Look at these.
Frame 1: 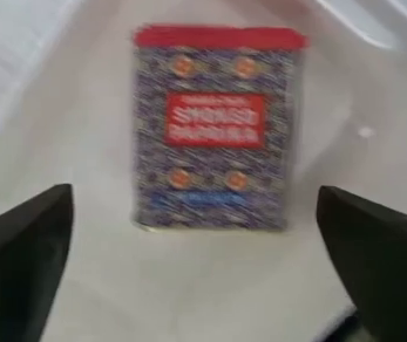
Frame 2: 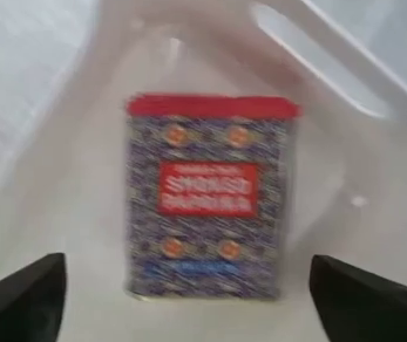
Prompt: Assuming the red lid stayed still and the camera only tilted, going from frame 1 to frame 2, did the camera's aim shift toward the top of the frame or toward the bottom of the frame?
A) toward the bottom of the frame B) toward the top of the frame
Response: B

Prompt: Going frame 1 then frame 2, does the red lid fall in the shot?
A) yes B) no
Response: A

